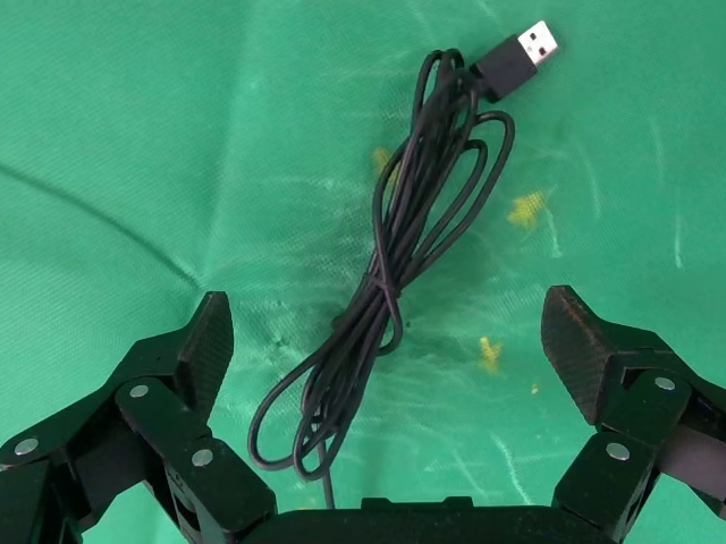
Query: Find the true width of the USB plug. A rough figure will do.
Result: About 15 mm
